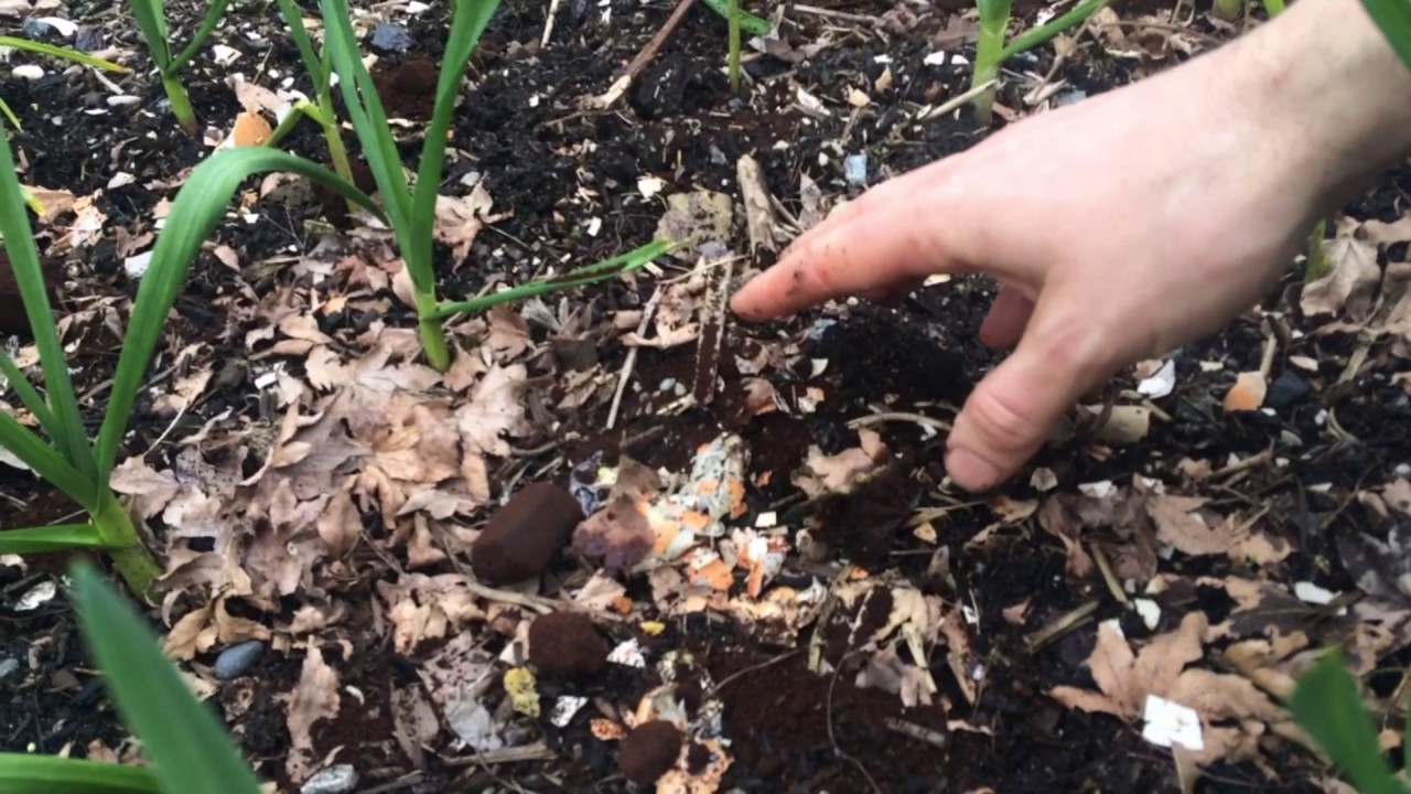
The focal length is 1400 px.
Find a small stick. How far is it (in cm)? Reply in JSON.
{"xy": [633, 356], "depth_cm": 51.4}
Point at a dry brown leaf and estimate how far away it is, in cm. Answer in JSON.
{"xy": [309, 711], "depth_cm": 43.1}
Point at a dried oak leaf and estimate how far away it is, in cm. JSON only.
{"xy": [1175, 685], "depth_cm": 41.6}
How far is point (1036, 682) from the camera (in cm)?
42.2
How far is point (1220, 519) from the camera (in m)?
0.451
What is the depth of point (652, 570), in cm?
45.6
